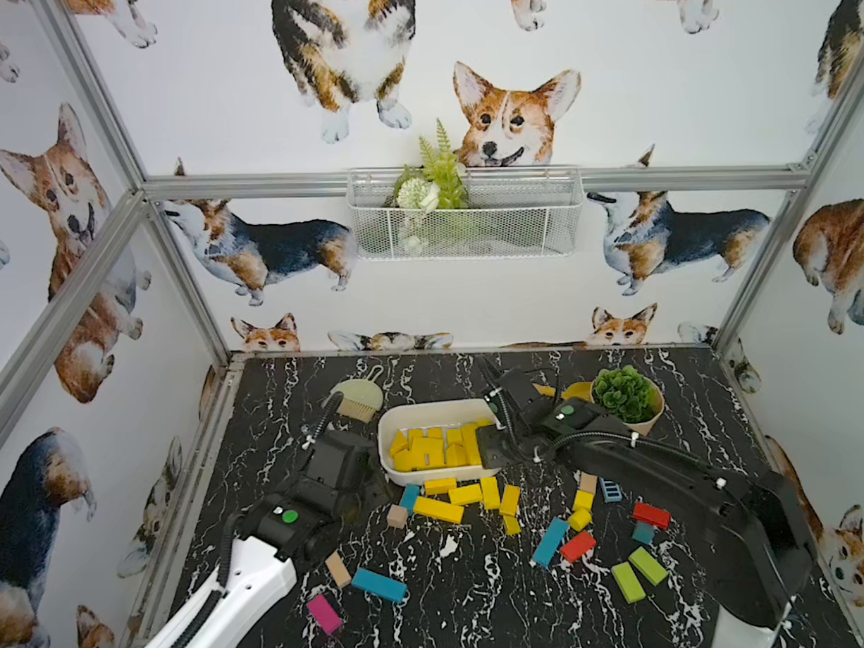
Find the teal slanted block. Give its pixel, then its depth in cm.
(549, 541), 92.9 cm
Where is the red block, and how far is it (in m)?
(574, 550), 0.925 m
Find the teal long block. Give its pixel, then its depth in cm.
(383, 586), 88.0 cm
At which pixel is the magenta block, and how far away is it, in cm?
(319, 607), 86.1 cm
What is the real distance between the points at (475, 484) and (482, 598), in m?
0.213
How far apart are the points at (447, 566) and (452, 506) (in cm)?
11.0
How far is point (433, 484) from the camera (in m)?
0.988
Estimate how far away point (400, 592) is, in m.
0.872
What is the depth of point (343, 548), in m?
0.935
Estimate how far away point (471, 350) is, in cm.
124.5
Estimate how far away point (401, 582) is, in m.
0.894
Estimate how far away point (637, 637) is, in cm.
83.5
